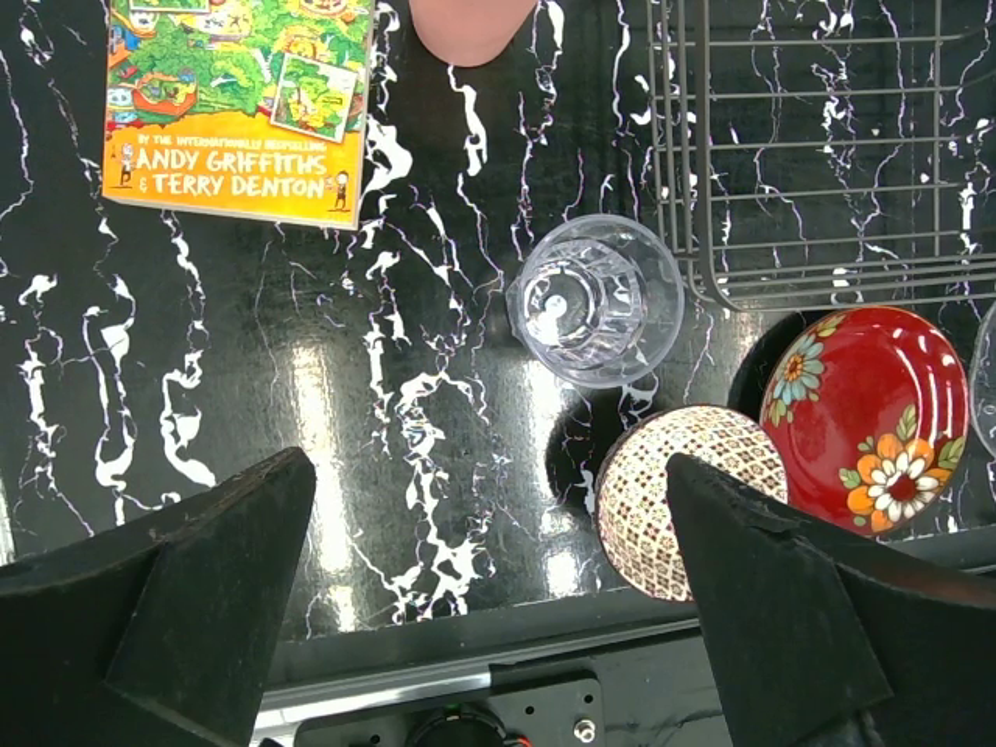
[request] Given that the rack at (825, 148) won't move, must the book go left or right to reach it?
A) right
B) left
[reply] A
[request] Looking at this image, is the red floral plate at (866, 397) placed to the right or the left of the book?
A) right
B) left
[reply] A
[request] Considering only the image's vertical axis, to reach the pink cup, which way does the red floral plate at (866, 397) need to move?
A) down
B) up
[reply] B
[request] do the fingertips overshoot the red floral plate at (866, 397) when the gripper goes 30 cm forward?
A) Yes
B) No
[reply] A
[request] Which direction, right or left, gets the pink cup over to the red floral plate at (866, 397)?
A) left
B) right
[reply] B
